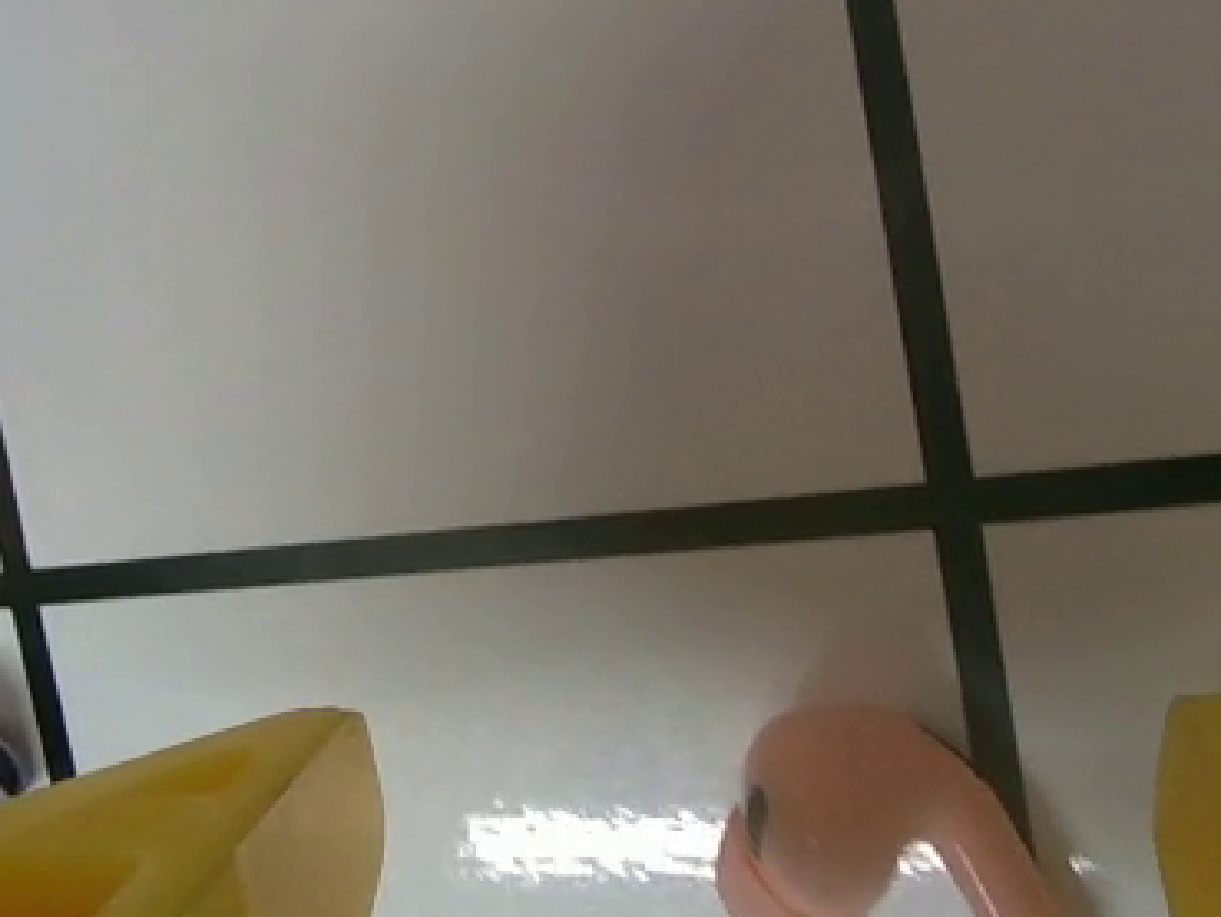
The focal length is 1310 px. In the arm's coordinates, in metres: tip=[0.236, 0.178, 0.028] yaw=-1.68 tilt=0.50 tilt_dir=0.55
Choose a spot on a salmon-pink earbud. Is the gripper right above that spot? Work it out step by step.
Salmon-pink earbud: at (878, 849)
Where the gripper would land: (835, 675)
Error right in the picture ≈ 0.005 m
Error up in the picture ≈ -0.014 m
Picture right, in the arm's axes = (cos(yaw), sin(yaw)) = (cos(-1.68), sin(-1.68)) = (-0.109, -0.994)
Picture up, in the arm's axes = (-sin(yaw), cos(yaw)) = (0.994, -0.109)
Move = error right · picture right + error up · picture up = 0.005 · (-0.109, -0.994) + (-0.014) · (0.994, -0.109) = (-0.014, -0.003) m
Goal = tip + move = (0.236, 0.178) + (-0.014, -0.003) = (0.222, 0.175) m
Length of the move = √((-0.014)² + (-0.003)²) = 0.014 m
Lined up (within 0.02 m)? 0.014 < 0.02, so yes
